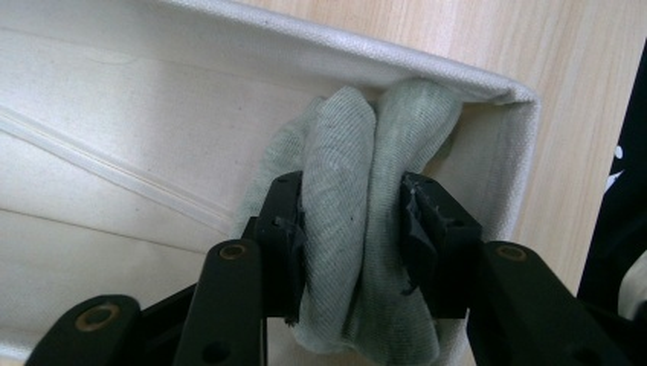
### the depth at the spot at pixel (490, 20), in centimetres? Digits only.
18.5

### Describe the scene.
A robot gripper has its two jaws on either side of a folded, soft fabric item in the corner of a fabric-lined bin. The bin rests on a light wood-grain surface, with something dark at the right edge of the view.

### Not the pixel distance, the real one: how far is the bunched grey-green cloth seen at (359, 189) from the spot at pixel (437, 206), in centimetres? Digits only.
2.0

### Looking at this photo, what's the depth of the bunched grey-green cloth seen at (359, 189), in centimetres? Digits only.
8.7

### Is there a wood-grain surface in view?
Yes, there is.

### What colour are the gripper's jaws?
The gripper's jaws are black.

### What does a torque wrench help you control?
How tightly a bolt is fastened.

### Distance of the spot at pixel (330, 200) from the lens, in centimetres? Digits only.
8.4

